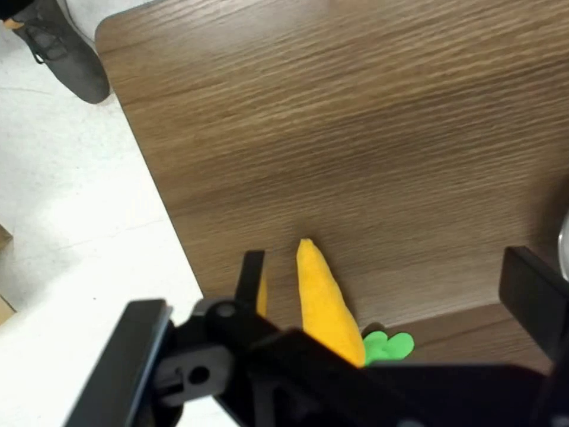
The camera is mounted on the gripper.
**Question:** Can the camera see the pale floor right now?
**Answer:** yes

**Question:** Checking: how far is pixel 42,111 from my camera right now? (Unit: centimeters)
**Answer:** 104.2 centimetres

